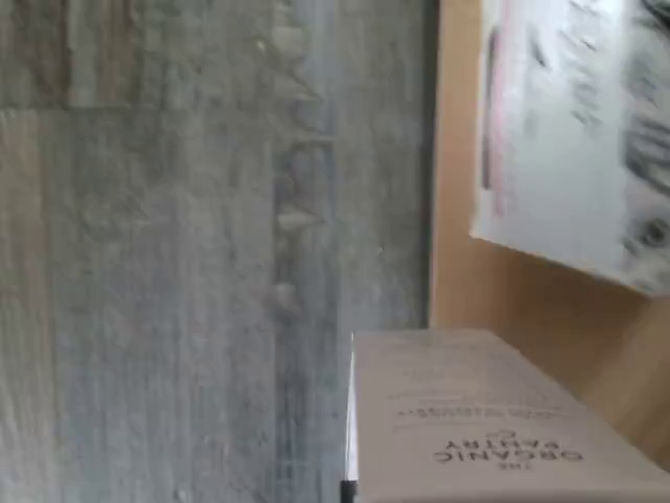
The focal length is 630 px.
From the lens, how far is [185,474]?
419mm

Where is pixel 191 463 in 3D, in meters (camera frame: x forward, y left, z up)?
(0.418, 0.101, -0.132)

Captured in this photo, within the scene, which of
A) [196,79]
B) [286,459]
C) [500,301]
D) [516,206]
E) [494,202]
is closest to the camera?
[516,206]

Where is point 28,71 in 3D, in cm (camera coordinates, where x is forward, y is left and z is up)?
(38.9, 19.3, 11.7)

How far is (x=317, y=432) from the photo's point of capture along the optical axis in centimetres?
41.8

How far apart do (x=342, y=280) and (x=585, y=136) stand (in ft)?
0.818

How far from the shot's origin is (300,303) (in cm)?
40.8

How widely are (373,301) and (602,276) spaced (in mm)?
252

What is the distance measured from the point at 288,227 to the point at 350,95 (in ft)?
0.299

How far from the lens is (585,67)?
6.68 inches

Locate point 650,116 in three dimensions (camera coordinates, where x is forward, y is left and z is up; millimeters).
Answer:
(147, -71, 34)

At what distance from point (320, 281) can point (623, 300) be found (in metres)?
0.178

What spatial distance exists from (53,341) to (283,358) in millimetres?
147

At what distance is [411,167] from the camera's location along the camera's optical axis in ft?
1.310

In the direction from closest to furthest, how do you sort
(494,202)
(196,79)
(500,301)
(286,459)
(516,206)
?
(516,206) < (494,202) < (500,301) < (196,79) < (286,459)

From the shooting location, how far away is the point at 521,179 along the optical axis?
0.764 feet

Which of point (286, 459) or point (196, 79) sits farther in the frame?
point (286, 459)

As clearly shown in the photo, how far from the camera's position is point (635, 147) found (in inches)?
5.86

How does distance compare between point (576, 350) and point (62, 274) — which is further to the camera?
point (62, 274)

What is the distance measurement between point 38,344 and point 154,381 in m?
0.077

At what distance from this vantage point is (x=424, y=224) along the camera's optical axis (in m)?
0.403

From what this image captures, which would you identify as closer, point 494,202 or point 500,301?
point 494,202

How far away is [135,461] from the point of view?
1.370ft
